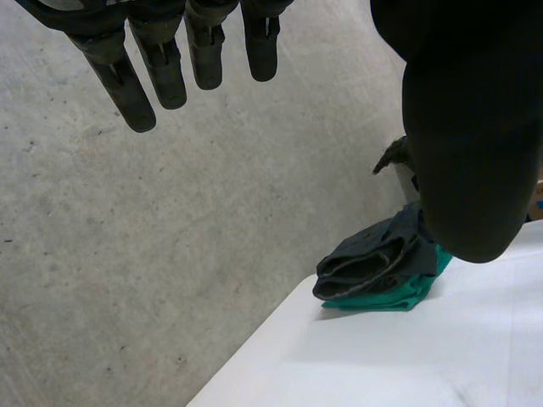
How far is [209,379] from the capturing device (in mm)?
693

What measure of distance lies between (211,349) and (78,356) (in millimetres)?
260

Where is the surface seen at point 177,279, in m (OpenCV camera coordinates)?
(-0.203, 0.157, 0.715)

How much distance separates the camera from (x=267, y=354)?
660 mm

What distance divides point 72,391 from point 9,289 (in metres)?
0.192

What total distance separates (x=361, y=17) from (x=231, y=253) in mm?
1857

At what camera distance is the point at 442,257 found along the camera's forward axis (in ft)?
1.985

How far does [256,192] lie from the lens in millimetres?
958

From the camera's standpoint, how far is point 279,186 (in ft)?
3.384

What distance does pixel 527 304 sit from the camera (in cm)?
42.4

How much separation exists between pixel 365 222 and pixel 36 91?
3.600 feet

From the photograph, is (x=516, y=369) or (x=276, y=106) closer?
(x=516, y=369)

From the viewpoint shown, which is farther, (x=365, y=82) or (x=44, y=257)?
(x=365, y=82)

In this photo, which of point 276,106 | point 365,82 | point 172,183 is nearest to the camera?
point 172,183

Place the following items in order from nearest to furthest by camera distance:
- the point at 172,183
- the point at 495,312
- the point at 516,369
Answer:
the point at 516,369 < the point at 495,312 < the point at 172,183

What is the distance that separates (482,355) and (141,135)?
0.742 meters

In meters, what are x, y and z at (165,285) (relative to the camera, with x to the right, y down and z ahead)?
(-0.222, 0.165, 0.694)

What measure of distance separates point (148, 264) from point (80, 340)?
176 millimetres

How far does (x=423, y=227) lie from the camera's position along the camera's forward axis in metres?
0.528

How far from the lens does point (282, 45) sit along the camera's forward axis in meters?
1.288

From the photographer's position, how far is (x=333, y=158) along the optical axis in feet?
4.233

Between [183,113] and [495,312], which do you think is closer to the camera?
[495,312]

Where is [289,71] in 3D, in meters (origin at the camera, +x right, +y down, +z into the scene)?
(0.066, -0.515, 1.267)
